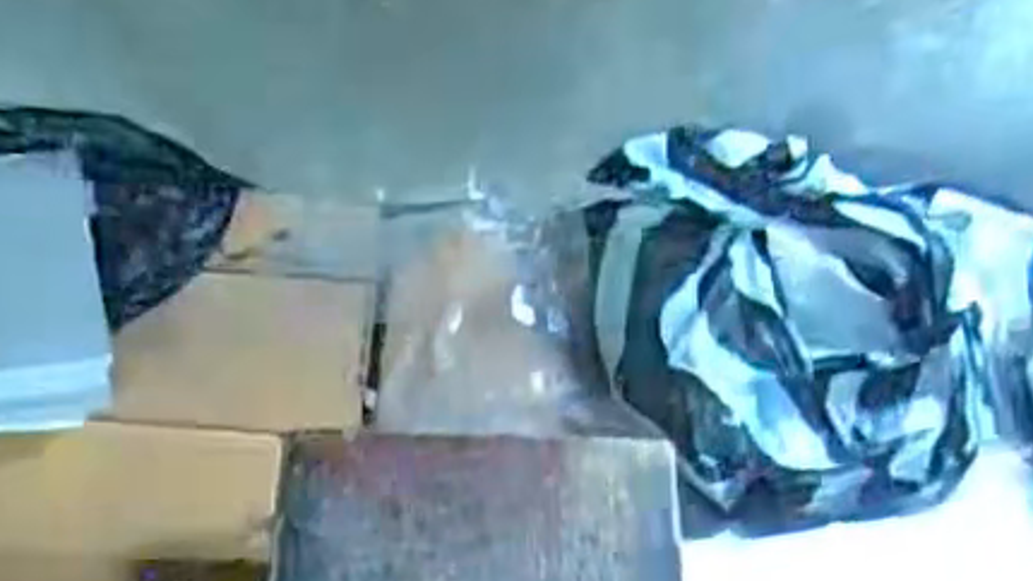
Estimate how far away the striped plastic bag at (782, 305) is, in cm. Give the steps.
Endpoints: (771, 132), (771, 530)
Actual span ≈ 20.7 cm
Span in the image = 530 − 132 = 398 px
Focal length ≈ 1450 px
Distance = focal length × actual span / span in the image = 1450 × 20.7 / 398 = 75.4 cm
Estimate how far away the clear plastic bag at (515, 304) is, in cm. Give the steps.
Endpoints: (377, 428), (656, 430)
Actual span ≈ 15.6 cm
Span in the image = √((656 − 377)² + (430 − 428)²) = 279 px
Distance = focal length × actual span / span in the image = 1450 × 15.6 / 279 = 81.1 cm
